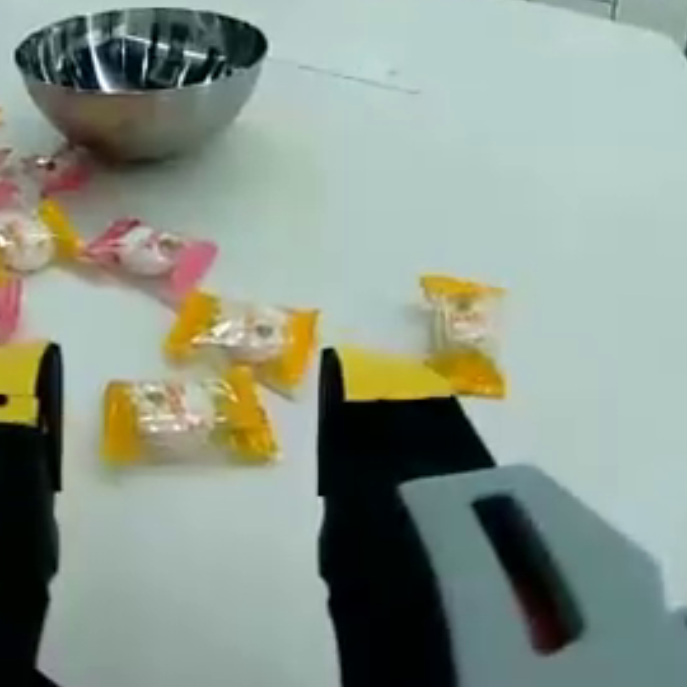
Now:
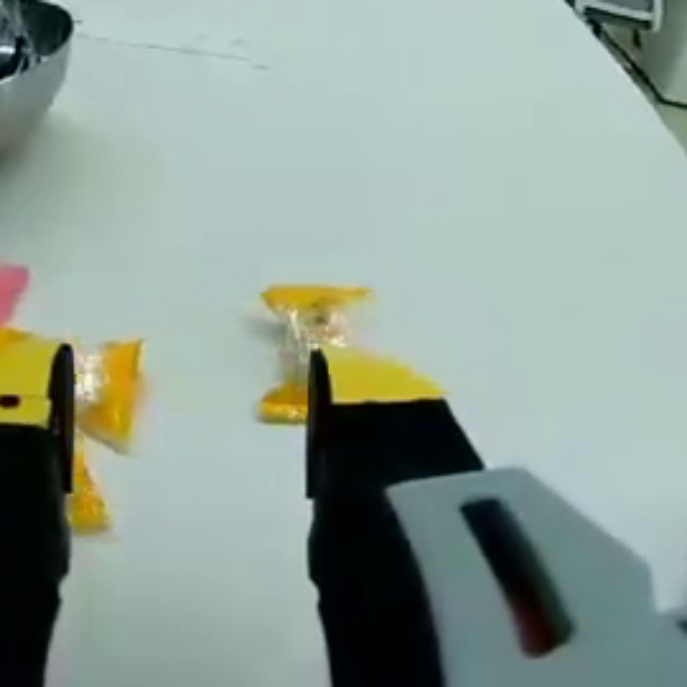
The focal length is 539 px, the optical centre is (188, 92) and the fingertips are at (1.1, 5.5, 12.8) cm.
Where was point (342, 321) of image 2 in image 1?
[483, 312]
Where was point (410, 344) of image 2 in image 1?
[531, 346]
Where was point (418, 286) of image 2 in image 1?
[543, 293]
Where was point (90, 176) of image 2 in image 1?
[269, 176]
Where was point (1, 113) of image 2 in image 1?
[196, 111]
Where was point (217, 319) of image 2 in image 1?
[378, 300]
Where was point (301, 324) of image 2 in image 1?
[450, 310]
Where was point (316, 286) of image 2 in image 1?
[463, 280]
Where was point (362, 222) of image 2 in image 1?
[501, 236]
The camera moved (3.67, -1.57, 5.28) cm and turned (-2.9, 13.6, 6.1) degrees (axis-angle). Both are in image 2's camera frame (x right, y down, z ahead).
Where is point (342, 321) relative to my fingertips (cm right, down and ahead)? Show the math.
In image 1: (483, 312)
Lens distortion: too large to triangulate
Depth by eye ≈ 22.8 cm
Right of the camera ≈ 7.2 cm
Down from the camera ≈ 10.7 cm
From the fingertips = (right, down, depth) − fingertips = (7.2, 10.7, 22.8) − (1.1, 5.5, 12.8) = (6.1, 5.2, 10.0) cm
Between the fingers? no
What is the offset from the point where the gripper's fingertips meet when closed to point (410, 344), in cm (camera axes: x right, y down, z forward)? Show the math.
In image 1: (531, 346)
Lens distortion: too large to triangulate
Depth by eye ≈ 22.7 cm
Right of the camera ≈ 10.9 cm
Down from the camera ≈ 12.4 cm
From the fingertips = (right, down, depth) − fingertips = (10.9, 12.4, 22.7) − (1.1, 5.5, 12.8) = (9.8, 6.9, 9.9) cm
Between the fingers? no
